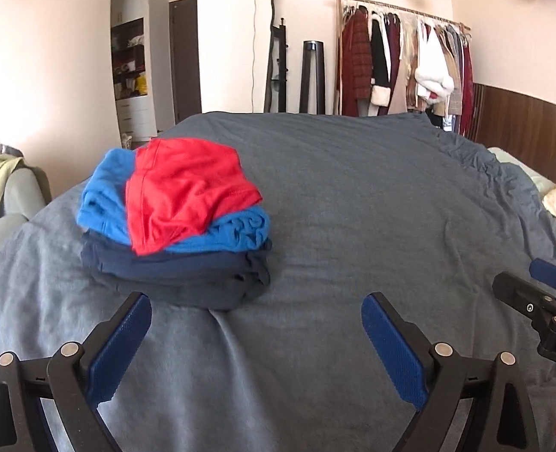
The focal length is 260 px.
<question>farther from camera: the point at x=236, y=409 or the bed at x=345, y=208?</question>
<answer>The bed at x=345, y=208</answer>
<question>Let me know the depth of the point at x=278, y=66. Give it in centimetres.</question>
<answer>Around 163.9 cm</answer>
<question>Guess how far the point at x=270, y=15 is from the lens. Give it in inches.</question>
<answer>Around 55.3 in</answer>
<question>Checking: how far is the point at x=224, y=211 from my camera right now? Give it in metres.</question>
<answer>Around 0.268 m</answer>
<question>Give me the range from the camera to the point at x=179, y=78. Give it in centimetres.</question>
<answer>Around 301.5 cm</answer>
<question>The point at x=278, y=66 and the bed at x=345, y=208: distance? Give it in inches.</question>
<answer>Around 61.7 in</answer>
